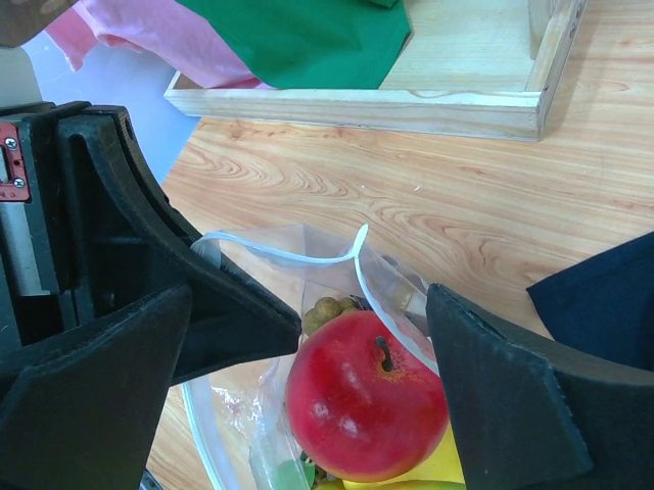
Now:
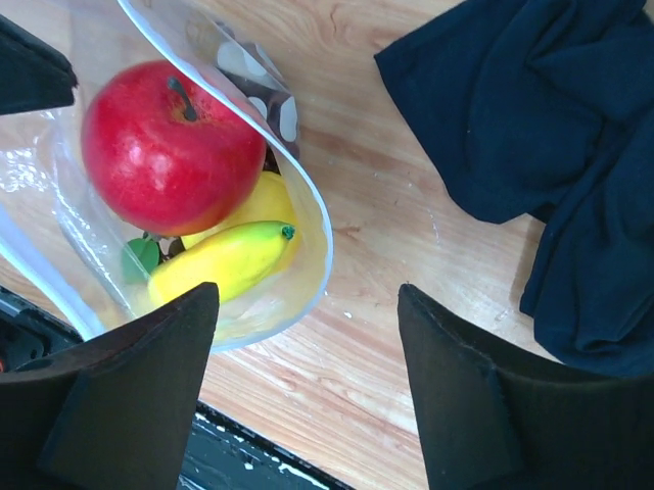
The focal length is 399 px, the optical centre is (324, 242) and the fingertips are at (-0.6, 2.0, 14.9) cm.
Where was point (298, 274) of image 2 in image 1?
out of view
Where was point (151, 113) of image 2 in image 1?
[360, 368]
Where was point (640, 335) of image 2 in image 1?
out of view
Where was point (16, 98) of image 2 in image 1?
[262, 349]
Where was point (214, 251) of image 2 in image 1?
out of view
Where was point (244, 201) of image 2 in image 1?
[428, 456]
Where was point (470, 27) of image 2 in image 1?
[635, 268]
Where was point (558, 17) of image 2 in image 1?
out of view
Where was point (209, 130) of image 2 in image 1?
[406, 383]
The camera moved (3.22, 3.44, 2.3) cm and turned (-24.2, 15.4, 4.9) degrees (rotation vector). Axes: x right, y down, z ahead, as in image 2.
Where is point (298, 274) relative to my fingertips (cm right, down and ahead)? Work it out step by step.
In image 1: out of view, so can't triangulate
Depth by eye ≈ 19.3 cm
Right of the camera = (x - centre x) * depth / focal length = (298 - 324) * 19.3 / 399 = -1.3 cm
Down from the camera = (y - centre y) * depth / focal length = (274 - 242) * 19.3 / 399 = 1.5 cm
From the fingertips = (right, down, depth) - fingertips = (-1.3, 1.5, 19.3) - (-0.6, 2.0, 14.9) = (-0.7, -0.5, 4.4) cm
Between the fingers? no
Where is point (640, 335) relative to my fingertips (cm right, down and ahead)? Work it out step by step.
In image 1: out of view, so can't triangulate
Depth by eye ≈ 24.4 cm
Right of the camera ≈ 19.6 cm
Down from the camera ≈ 5.8 cm
From the fingertips = (right, down, depth) - fingertips = (19.6, 5.8, 24.4) - (-0.6, 2.0, 14.9) = (20.2, 3.8, 9.5) cm
Between the fingers? no
